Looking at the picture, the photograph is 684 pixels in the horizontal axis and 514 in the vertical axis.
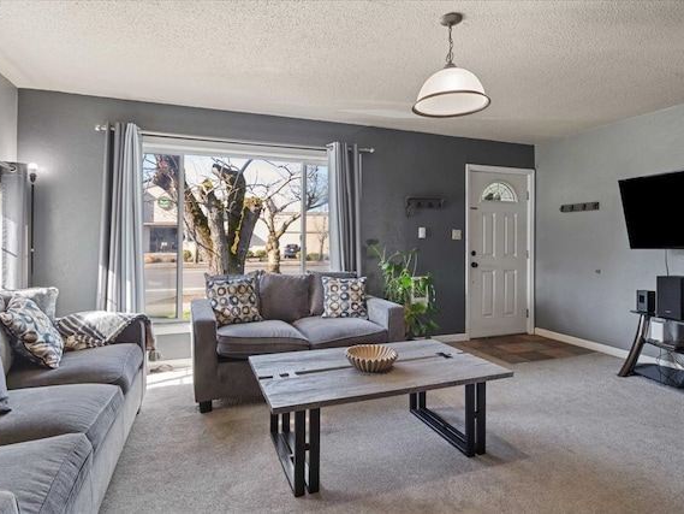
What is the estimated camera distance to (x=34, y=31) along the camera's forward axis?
2.33 meters

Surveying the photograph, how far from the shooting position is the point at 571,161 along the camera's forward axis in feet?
15.4

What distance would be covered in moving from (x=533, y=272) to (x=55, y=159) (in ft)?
17.4

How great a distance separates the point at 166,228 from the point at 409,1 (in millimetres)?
2786

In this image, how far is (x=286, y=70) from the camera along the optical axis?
2884mm

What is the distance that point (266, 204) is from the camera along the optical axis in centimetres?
406

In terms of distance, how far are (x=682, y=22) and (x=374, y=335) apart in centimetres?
267

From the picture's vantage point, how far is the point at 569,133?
4.57 metres

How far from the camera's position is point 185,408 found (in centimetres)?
275

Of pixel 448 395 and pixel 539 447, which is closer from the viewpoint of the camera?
pixel 539 447

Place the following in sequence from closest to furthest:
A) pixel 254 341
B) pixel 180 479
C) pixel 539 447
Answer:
pixel 180 479 < pixel 539 447 < pixel 254 341

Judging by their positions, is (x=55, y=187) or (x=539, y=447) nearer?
(x=539, y=447)

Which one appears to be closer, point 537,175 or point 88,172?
point 88,172

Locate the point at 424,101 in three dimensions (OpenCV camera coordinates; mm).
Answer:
(494, -928, 2398)

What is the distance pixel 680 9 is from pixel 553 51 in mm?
625

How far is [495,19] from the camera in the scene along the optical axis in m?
2.26

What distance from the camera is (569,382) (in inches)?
133

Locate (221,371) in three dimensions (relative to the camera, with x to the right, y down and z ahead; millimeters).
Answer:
(-829, 786, 2709)

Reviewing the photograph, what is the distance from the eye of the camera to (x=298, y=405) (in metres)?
1.68

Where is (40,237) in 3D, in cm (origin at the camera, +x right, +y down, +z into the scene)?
(-253, -16, 324)

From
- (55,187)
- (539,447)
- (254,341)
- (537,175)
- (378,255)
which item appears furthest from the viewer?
(537,175)

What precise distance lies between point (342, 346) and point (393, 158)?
233 cm

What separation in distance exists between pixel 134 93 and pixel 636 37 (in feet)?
11.9
